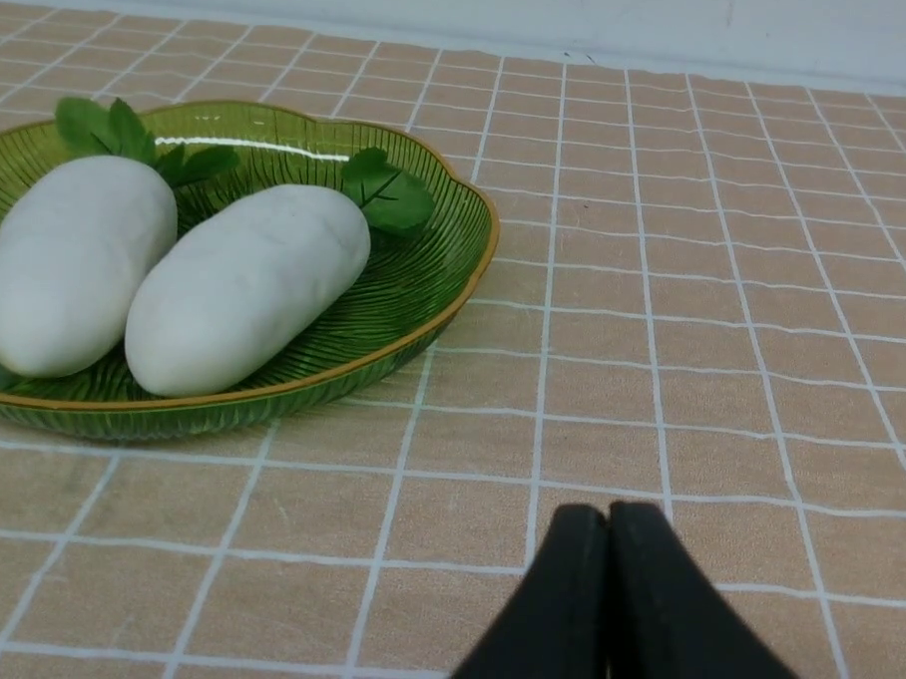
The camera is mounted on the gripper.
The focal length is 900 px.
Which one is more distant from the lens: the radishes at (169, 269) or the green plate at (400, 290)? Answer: The green plate
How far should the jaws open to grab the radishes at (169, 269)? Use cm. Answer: 5.7 cm
